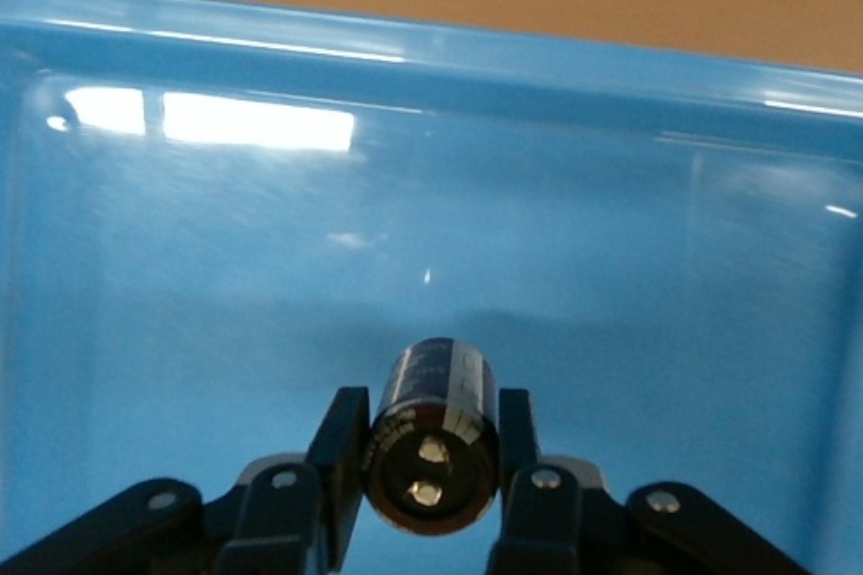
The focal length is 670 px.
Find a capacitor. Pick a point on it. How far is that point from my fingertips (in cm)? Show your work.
Where the fingertips would meet: pixel (431, 451), depth ≈ 16.4 cm
Capacitor: pixel (430, 458), depth ≈ 13.1 cm
Forward = object depth - fingertip depth = 13.1 - 16.4 = -3.3 cm
Right of the fingertips ≈ 0.2 cm
Down from the fingertips ≈ -1.1 cm
Distance = sqrt(forward^2 + right^2 + down^2) = sqrt((-3.3)^2 + 0.2^2 + (-1.1)^2) = 3.5 cm
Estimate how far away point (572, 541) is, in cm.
9.8
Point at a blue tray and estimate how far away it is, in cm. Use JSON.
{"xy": [196, 212], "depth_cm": 21.6}
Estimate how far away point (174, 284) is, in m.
0.22
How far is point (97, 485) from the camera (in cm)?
22.5
